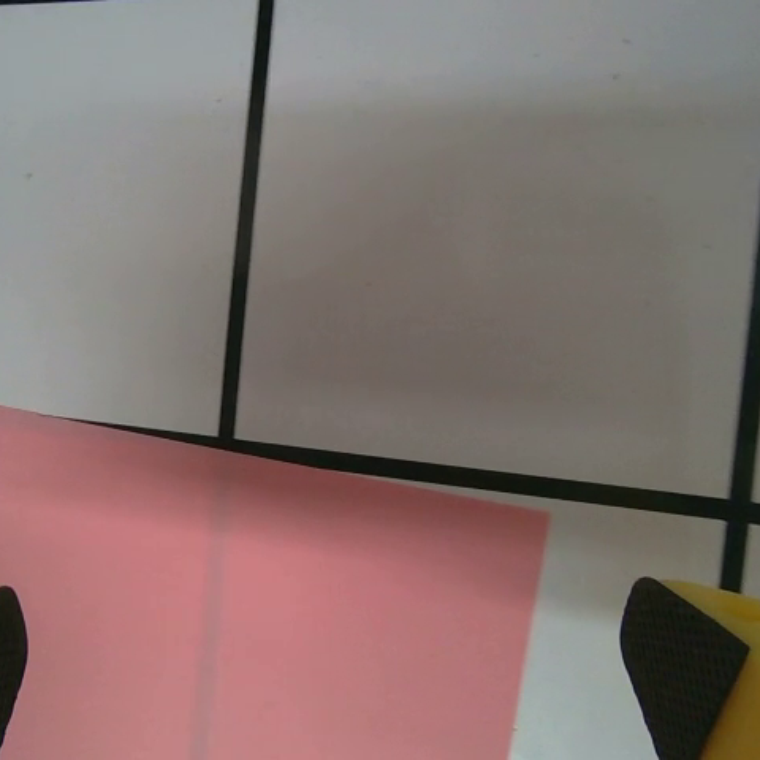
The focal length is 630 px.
The left/right gap between the gripper fingers and the sheet at <200, 602> measures 0.026 meters to the left.
